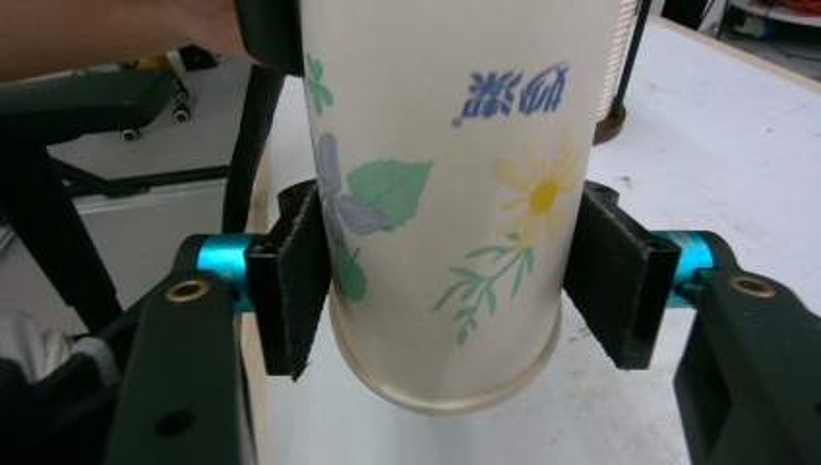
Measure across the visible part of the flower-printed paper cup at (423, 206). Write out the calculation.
Actual span ≈ 5.3 cm
Edges: (324, 206), (577, 206)
Span in pixels = 577 - 324 = 253 px
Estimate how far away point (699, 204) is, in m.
0.282
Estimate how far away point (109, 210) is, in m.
1.541
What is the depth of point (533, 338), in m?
0.101
